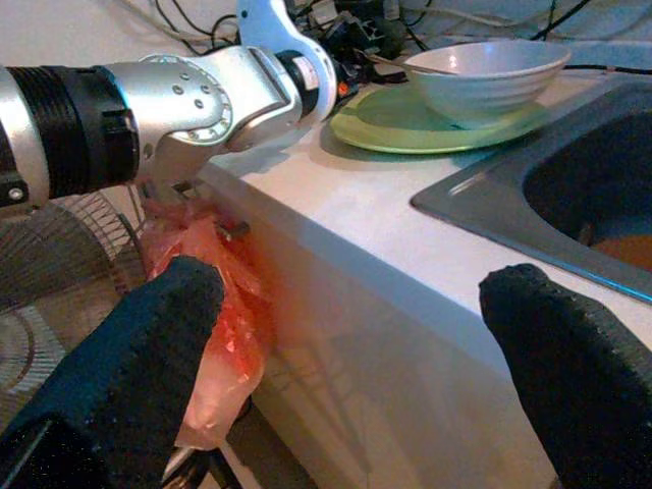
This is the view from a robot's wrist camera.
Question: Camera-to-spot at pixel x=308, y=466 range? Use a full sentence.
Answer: The camera is separated from the spot at pixel x=308, y=466 by 32.8 in.

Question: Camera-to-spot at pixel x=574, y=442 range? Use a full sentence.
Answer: The camera is separated from the spot at pixel x=574, y=442 by 2.8 in.

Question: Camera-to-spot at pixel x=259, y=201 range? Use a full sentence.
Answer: The camera is separated from the spot at pixel x=259, y=201 by 15.4 in.

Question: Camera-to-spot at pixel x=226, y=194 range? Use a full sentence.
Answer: The camera is separated from the spot at pixel x=226, y=194 by 18.0 in.

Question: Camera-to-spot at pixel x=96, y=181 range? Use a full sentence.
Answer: The camera is separated from the spot at pixel x=96, y=181 by 7.7 in.

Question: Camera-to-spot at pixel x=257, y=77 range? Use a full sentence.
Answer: The camera is separated from the spot at pixel x=257, y=77 by 10.4 in.

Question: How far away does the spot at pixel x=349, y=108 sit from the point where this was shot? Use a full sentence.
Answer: The spot at pixel x=349, y=108 lies at roughly 20.2 in from the camera.

